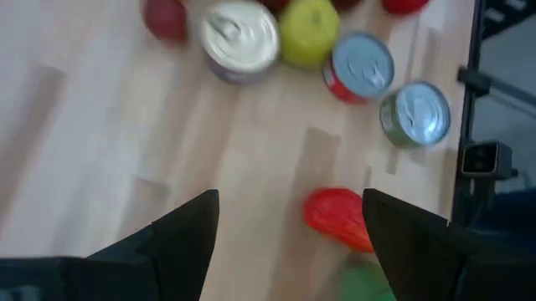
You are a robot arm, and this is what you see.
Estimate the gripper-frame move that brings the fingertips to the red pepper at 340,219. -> right: 6.2 cm; down: 10.4 cm; forward: 14.3 cm
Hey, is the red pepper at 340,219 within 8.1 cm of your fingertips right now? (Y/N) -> N
